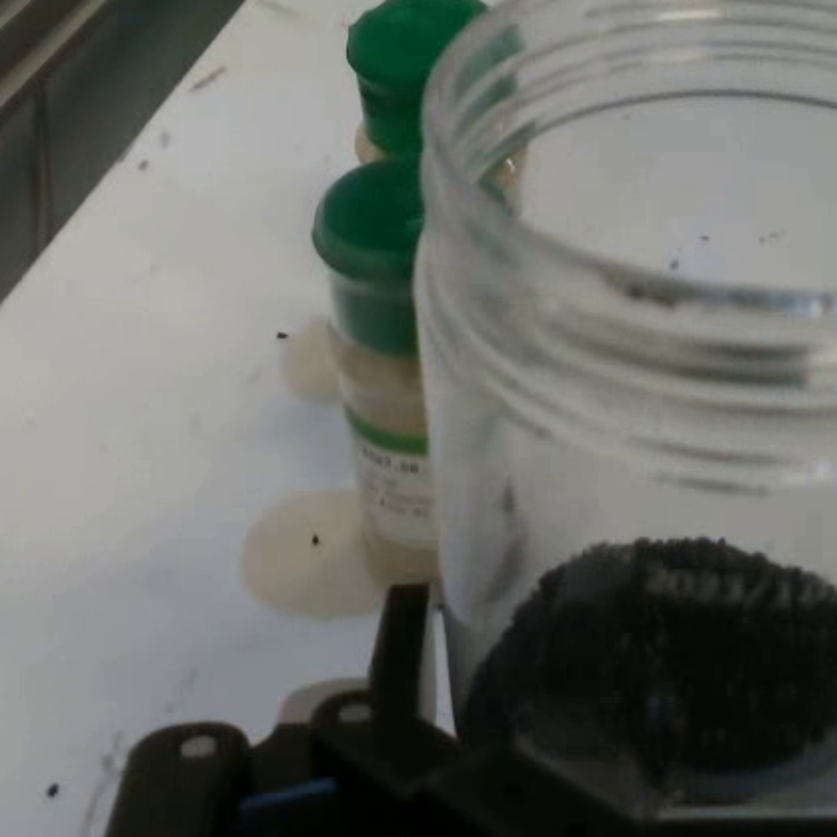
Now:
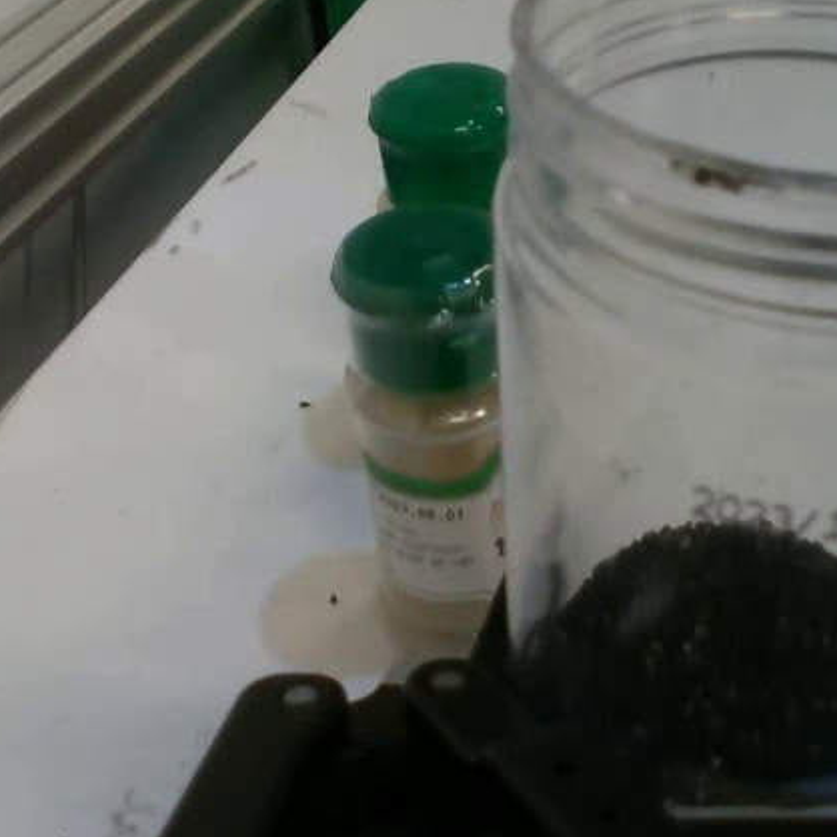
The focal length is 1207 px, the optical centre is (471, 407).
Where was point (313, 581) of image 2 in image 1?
[294, 521]
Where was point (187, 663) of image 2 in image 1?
[170, 606]
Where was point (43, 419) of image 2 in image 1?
[15, 349]
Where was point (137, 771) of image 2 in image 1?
[124, 715]
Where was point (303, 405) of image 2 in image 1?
[281, 336]
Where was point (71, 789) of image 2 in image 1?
[59, 734]
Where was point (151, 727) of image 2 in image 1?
[137, 671]
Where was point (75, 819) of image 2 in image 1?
[61, 763]
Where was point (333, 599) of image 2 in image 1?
[315, 540]
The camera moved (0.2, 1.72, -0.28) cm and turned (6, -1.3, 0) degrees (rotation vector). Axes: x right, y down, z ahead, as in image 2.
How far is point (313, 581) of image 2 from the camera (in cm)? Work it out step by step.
Match in image 1: (294, 521)
Lens distortion: small
Corrected for the turn = (294, 521) rotated by (-6, 1.3, 0) degrees = (319, 650)
Shift in y = 650 - 581 = 69 px
Pixels from centre = 650 - 407 = 243 px
Depth = (focal length · move down - pixels from centre · move ahead) / shift = (1207 · 1.72 - 243 · (-0.28)) / 69 = (2076.04 - (-68.04)) / 69 = 2144.08 / 69 = 31.1 cm
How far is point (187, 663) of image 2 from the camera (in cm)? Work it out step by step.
Match in image 1: (170, 606)
Lens distortion: small
Corrected for the turn = (170, 606) rotated by (-6, 1.3, 0) degrees = (192, 737)
Shift in y = 737 - 663 = 74 px
Pixels from centre = 737 - 407 = 330 px
Depth = (focal length · move down - pixels from centre · move ahead) / shift = (1207 · 1.72 - 330 · (-0.28)) / 74 = (2076.04 - (-92.4)) / 74 = 2168.44 / 74 = 29.3 cm
